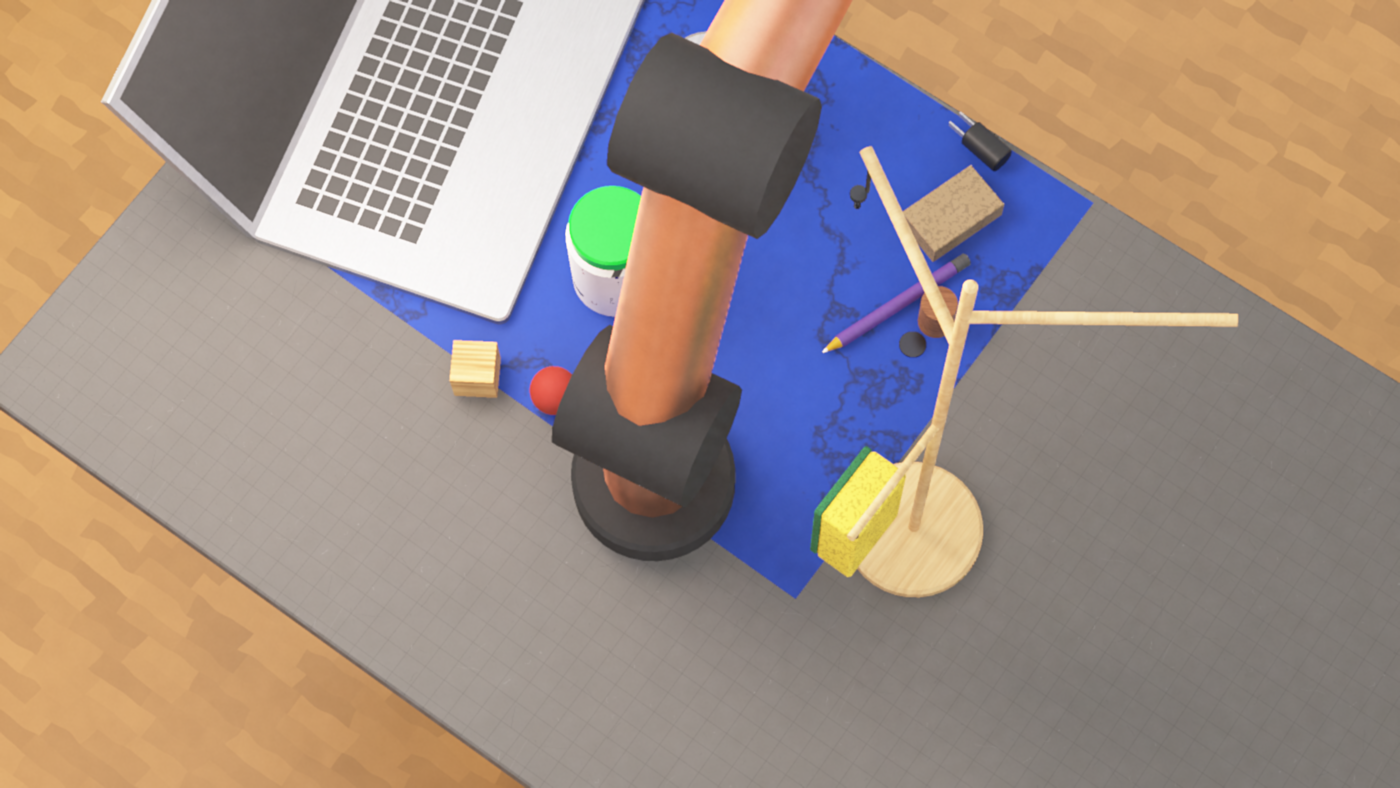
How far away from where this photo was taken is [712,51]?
159.2 centimetres

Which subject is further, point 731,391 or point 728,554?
point 728,554

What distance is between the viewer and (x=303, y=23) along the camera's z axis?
2044 millimetres

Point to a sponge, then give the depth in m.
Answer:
(852, 509), 1.684 m

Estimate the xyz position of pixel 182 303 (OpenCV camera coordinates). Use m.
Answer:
(-0.434, -0.076, 2.028)

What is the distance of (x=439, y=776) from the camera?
2775 mm

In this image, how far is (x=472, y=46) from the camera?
6.865ft

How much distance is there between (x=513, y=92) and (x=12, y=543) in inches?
44.30

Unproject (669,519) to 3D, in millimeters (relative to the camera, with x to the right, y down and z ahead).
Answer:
(-24, 100, 1920)

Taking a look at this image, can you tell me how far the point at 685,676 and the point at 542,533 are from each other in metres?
0.17

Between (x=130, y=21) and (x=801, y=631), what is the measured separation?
62.66 inches

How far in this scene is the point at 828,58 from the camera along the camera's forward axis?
209.7 cm

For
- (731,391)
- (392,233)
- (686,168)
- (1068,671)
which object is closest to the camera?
(686,168)

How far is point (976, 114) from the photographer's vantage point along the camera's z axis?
3054mm

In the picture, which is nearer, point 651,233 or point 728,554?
point 651,233

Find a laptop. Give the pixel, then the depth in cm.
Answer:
(379, 127), 206.6 cm

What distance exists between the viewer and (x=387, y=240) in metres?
2.03

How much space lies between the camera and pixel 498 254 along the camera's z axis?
6.644 ft

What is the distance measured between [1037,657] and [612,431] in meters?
0.41
